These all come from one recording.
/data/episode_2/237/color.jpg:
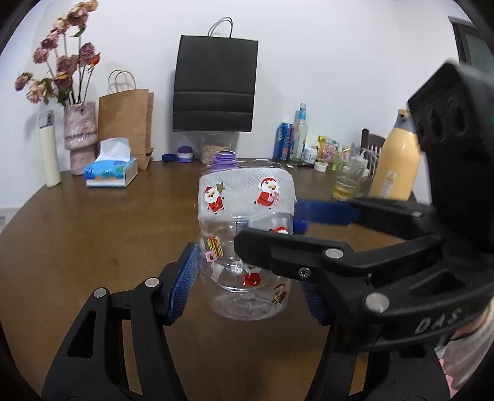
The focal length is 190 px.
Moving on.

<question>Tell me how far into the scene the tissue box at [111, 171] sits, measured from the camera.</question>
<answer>0.384 m</answer>
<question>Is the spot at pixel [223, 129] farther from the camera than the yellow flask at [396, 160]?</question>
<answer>Yes</answer>
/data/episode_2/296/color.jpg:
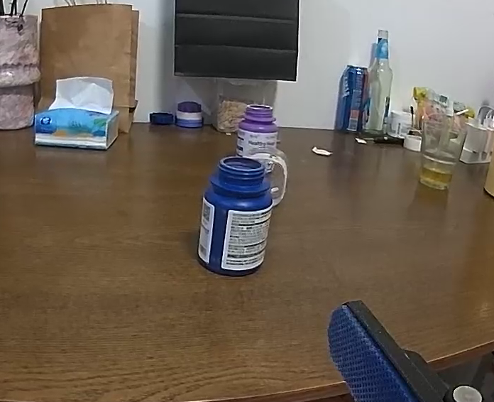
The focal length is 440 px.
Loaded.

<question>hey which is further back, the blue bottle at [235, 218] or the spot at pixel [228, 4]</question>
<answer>The spot at pixel [228, 4]</answer>
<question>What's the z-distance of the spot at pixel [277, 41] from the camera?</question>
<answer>0.839 m</answer>
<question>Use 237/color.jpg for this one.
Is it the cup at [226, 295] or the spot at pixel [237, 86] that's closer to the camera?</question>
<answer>The cup at [226, 295]</answer>
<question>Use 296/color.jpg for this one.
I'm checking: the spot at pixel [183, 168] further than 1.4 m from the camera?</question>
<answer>No</answer>
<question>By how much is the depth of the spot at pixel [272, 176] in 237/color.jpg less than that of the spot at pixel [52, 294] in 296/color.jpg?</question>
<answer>0.216 m</answer>
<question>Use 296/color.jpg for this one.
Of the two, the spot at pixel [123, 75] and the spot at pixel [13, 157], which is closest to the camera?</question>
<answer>The spot at pixel [13, 157]</answer>
